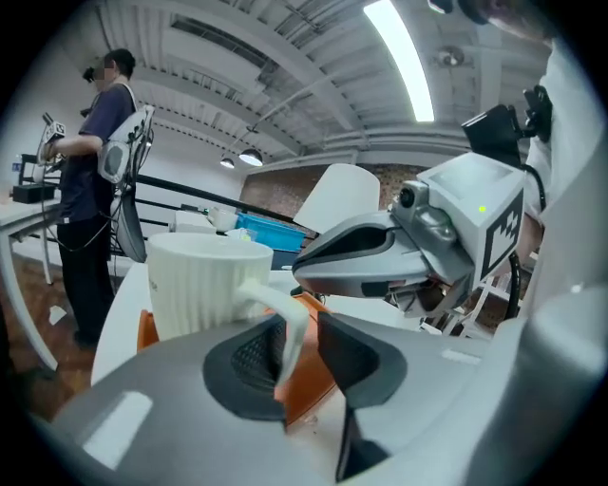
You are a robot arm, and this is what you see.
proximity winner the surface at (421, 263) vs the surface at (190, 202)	The surface at (421, 263).
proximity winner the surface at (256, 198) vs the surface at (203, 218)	The surface at (203, 218).
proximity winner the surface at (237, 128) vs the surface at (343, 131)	The surface at (343, 131).
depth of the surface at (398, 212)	0.12 m.
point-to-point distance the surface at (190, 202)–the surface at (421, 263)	5.70 m.
